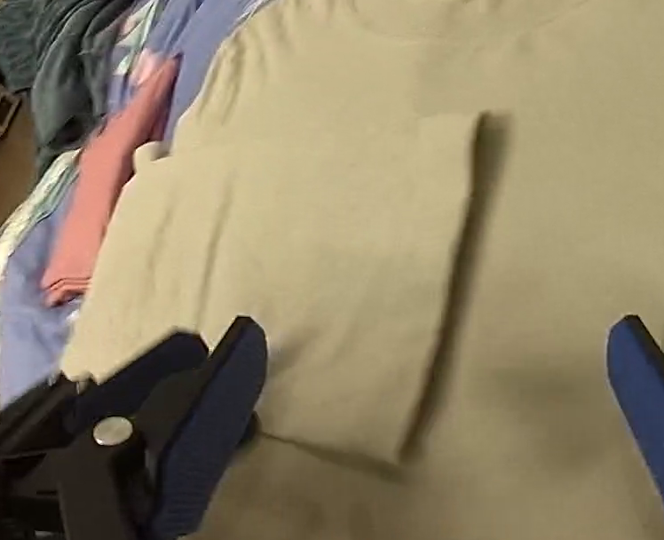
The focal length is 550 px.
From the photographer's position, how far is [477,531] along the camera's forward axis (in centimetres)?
13.4

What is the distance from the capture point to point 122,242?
318 millimetres

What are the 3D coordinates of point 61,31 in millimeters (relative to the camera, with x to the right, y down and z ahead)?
(-473, -367, 774)

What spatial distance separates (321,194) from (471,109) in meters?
0.070

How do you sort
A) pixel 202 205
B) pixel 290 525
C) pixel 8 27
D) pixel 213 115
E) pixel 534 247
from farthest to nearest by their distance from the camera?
pixel 8 27
pixel 213 115
pixel 202 205
pixel 290 525
pixel 534 247

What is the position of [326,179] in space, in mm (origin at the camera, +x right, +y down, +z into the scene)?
(-3, -37, 221)

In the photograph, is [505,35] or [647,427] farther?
[505,35]

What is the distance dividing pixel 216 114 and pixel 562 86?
0.210 metres

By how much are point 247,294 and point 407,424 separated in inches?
3.76

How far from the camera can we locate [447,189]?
0.180 m

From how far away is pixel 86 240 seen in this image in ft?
1.808

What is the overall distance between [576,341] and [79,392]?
0.160 meters

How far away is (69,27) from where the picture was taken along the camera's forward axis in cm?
76.7

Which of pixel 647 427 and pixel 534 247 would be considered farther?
pixel 534 247

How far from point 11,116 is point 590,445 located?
4.503m

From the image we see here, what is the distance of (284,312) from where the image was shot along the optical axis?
209mm

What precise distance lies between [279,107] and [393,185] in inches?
3.91

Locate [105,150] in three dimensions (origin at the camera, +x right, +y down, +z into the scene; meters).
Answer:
(-0.276, -0.130, 0.605)

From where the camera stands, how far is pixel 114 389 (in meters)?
0.174

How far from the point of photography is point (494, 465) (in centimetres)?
13.9

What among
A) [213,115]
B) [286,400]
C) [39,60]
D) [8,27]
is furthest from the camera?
[8,27]

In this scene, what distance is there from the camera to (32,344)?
608 millimetres

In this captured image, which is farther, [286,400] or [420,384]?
[286,400]
